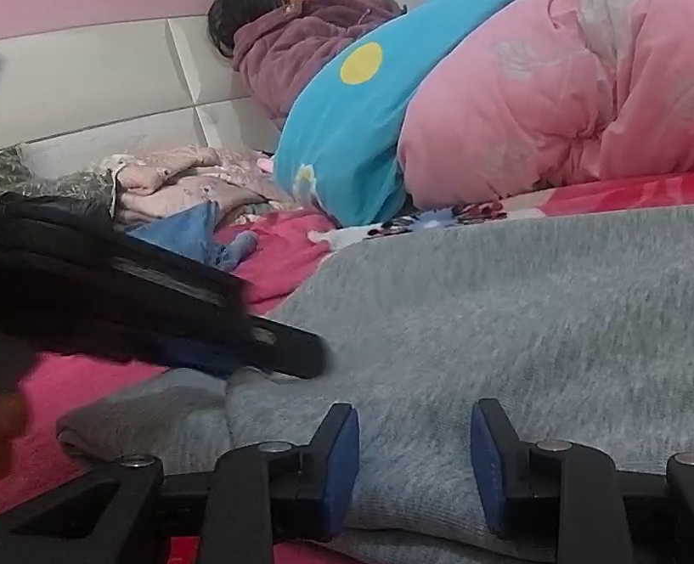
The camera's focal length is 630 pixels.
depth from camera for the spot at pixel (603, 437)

~12.7 cm

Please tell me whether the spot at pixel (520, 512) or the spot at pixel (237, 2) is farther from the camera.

the spot at pixel (237, 2)

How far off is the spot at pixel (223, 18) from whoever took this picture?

~120.4 cm

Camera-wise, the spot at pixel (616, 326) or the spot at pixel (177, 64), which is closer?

the spot at pixel (616, 326)

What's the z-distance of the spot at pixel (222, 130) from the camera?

~122.0 cm

